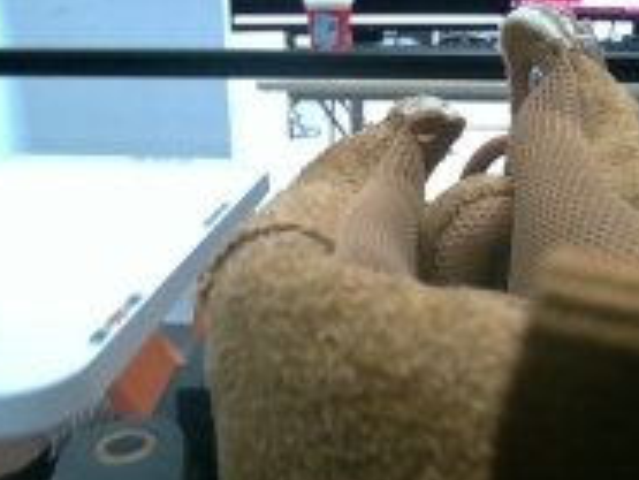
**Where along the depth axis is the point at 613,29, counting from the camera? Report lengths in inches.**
The camera is 61.7 in from the point at 613,29.

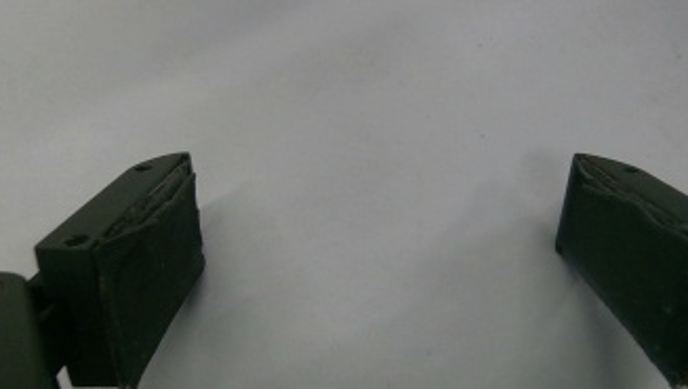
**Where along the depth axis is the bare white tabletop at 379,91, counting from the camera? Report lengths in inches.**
The camera is 4.7 in from the bare white tabletop at 379,91.

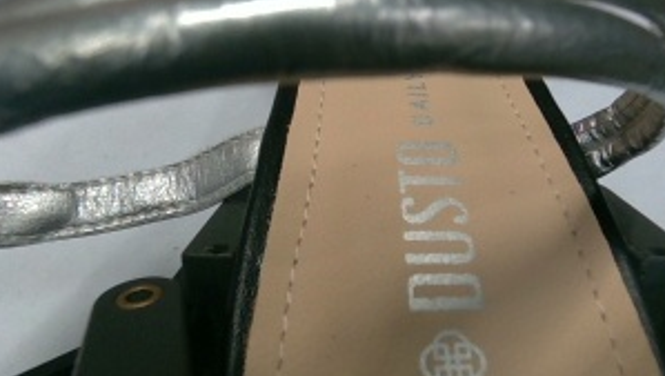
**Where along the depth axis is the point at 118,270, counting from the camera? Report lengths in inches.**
The camera is 4.3 in from the point at 118,270.

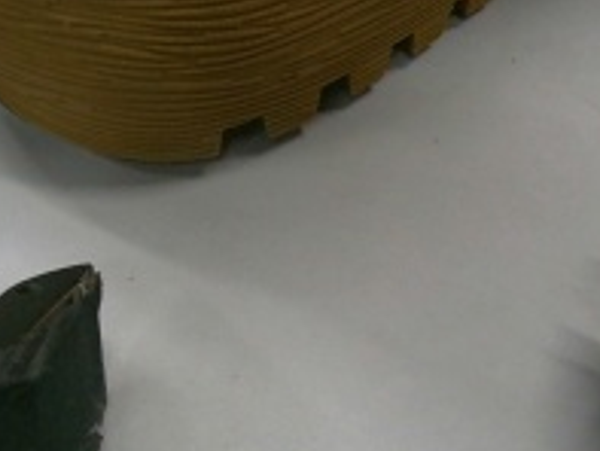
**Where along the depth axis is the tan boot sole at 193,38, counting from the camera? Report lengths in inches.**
The camera is 3.8 in from the tan boot sole at 193,38.

